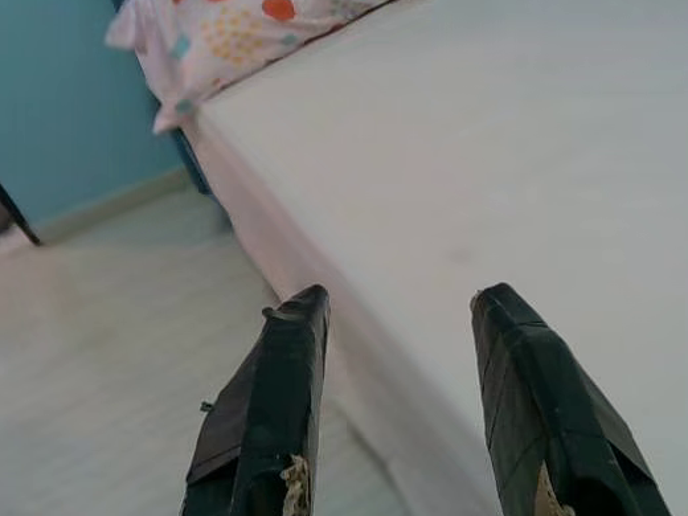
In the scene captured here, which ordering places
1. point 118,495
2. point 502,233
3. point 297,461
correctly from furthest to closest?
point 118,495 → point 502,233 → point 297,461

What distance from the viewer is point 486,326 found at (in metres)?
0.10

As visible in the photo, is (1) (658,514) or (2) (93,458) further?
(2) (93,458)

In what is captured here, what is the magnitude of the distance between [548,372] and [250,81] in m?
0.92

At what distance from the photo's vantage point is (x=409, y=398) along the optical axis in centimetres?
46.9

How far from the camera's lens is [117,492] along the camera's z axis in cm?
88.5

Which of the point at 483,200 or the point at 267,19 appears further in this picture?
the point at 267,19

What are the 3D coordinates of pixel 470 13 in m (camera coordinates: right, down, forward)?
(0.223, -0.431, 0.928)

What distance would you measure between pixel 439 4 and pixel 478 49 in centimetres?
21.5

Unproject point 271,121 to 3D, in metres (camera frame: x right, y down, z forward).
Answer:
(-0.110, -0.209, 0.811)

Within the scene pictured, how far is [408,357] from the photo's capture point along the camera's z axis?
1.538 feet

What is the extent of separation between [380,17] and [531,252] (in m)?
0.66

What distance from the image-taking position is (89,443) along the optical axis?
0.95 metres

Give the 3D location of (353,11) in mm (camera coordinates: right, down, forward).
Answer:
(19, -466, 995)

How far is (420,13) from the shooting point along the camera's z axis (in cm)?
97.2

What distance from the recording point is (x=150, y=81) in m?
1.06

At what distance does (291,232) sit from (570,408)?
23.05 inches

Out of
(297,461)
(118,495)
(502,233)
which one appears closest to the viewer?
(297,461)

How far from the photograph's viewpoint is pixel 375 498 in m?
0.81

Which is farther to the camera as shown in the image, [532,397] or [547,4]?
[547,4]

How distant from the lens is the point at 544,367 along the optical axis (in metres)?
0.08

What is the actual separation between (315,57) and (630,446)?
94.5 cm

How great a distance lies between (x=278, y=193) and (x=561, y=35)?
516 mm
